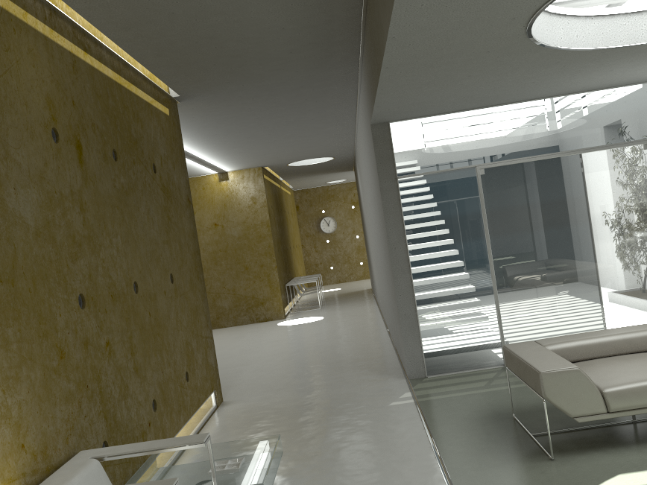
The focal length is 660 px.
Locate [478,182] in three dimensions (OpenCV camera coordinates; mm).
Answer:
(1598, -615, 6811)

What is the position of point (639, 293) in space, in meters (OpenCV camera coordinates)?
(3.26, 0.53, 6.77)

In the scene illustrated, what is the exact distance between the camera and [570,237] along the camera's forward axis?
6790 millimetres

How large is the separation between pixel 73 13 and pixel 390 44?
2.23 m

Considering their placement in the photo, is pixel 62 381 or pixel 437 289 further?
pixel 437 289

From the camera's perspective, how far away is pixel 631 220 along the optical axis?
676cm

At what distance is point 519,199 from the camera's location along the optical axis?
22.3 ft

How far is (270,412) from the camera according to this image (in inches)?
253

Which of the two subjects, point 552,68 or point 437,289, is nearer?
point 552,68

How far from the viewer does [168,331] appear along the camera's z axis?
5.61 m

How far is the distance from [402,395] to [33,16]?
14.5 feet

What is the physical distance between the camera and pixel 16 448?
3014mm

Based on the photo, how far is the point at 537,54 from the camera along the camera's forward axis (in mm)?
4802

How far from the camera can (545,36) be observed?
455 cm

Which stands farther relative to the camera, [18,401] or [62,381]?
[62,381]

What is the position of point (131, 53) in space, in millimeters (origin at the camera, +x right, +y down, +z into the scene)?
(-1536, -1516, 5334)

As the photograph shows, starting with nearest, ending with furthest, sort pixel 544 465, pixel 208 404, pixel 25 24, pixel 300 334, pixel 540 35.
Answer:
pixel 25 24
pixel 544 465
pixel 540 35
pixel 208 404
pixel 300 334

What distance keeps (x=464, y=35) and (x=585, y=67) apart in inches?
80.9

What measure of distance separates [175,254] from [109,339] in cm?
197

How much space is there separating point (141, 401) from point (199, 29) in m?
2.77

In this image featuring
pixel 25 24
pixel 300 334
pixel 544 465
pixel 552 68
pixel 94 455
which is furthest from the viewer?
pixel 300 334

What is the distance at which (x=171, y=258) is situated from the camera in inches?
238

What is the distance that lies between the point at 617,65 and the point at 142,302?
14.5ft
